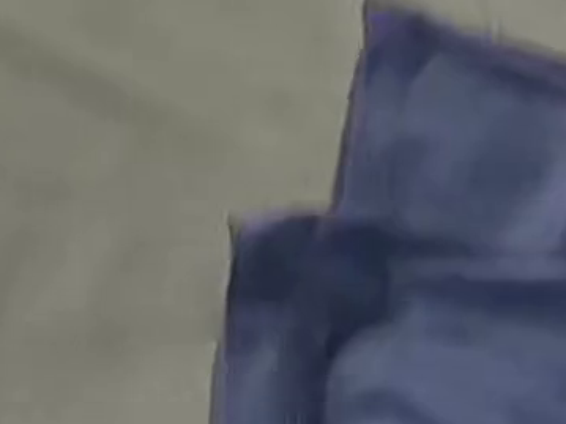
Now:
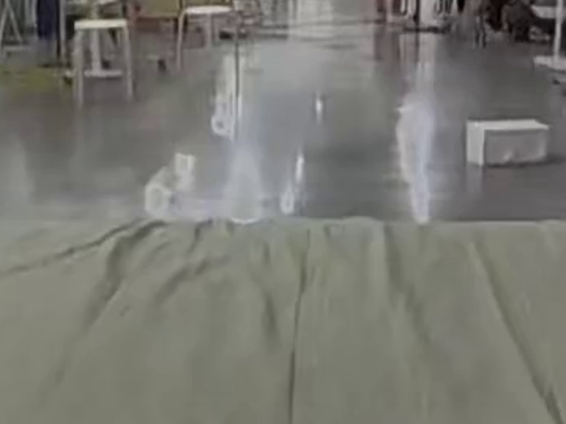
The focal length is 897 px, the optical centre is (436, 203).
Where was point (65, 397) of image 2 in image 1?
out of view
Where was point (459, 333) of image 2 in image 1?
out of view
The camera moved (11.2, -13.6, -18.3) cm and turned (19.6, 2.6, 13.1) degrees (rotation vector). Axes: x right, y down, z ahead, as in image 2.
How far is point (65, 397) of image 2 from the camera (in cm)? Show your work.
In image 1: out of view, so can't triangulate
Depth ≈ 71.9 cm
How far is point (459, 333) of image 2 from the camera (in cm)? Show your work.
In image 1: out of view, so can't triangulate
Depth ≈ 89.1 cm
